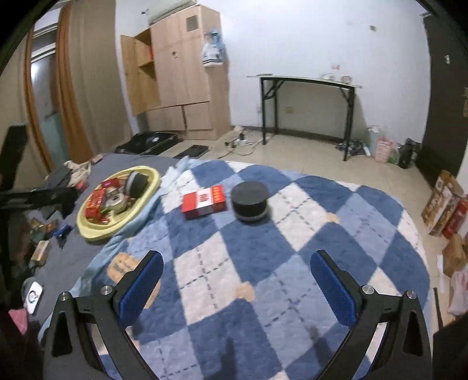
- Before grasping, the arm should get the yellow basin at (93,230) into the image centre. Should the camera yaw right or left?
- left
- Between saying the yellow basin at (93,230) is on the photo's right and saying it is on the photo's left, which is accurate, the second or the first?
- the second
